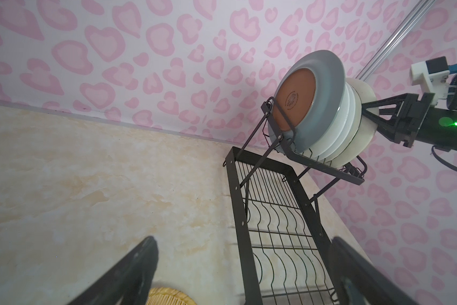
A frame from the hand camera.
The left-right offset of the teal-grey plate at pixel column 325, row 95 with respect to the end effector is 15.6 cm right.
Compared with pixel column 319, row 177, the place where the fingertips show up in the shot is lower.
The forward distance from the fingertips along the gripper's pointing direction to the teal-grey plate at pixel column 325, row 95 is 26.6 cm.
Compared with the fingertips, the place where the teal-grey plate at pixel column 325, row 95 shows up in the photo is higher.
